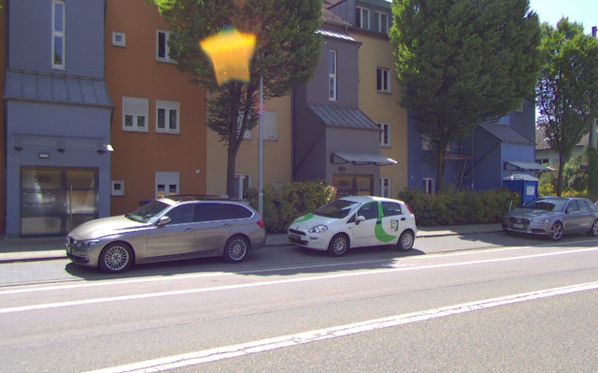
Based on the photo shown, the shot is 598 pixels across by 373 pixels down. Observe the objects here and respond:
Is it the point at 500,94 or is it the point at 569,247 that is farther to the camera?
the point at 500,94

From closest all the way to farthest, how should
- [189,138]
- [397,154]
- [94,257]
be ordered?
[94,257]
[189,138]
[397,154]

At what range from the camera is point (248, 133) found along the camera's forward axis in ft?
64.9

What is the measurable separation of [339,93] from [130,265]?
1382cm

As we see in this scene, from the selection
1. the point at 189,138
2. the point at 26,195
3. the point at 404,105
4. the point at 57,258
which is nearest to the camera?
the point at 57,258

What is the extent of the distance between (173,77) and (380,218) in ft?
33.2

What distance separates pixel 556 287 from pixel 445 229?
10.7 m

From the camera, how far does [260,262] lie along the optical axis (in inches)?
426

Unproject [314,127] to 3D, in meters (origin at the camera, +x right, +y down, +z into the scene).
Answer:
(0.64, -2.35, 19.13)

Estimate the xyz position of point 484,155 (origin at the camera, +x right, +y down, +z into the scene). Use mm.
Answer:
(9983, -1578, 25420)

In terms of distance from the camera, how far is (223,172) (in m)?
16.4

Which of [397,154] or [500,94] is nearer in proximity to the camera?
[500,94]

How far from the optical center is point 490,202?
860 inches

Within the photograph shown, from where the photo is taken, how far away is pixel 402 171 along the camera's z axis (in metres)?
24.7

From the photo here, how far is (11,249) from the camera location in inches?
412

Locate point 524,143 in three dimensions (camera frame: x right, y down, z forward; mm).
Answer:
(12377, -2294, 26087)

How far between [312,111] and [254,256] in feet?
31.2

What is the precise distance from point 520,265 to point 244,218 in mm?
5937

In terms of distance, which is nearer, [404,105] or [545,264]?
[545,264]

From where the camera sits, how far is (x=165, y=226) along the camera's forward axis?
383 inches

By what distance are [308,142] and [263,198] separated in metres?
4.68

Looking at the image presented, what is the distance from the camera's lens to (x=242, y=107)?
16.3m

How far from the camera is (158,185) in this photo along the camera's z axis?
58.3 ft
